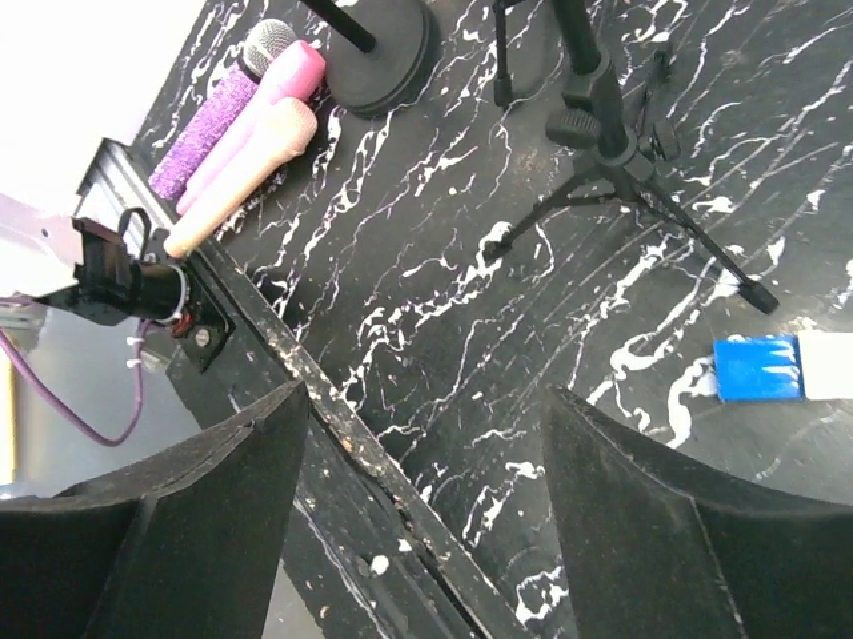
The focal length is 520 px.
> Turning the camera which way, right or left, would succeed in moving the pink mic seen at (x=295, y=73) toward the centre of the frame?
left
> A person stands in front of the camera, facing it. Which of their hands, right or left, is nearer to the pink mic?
right
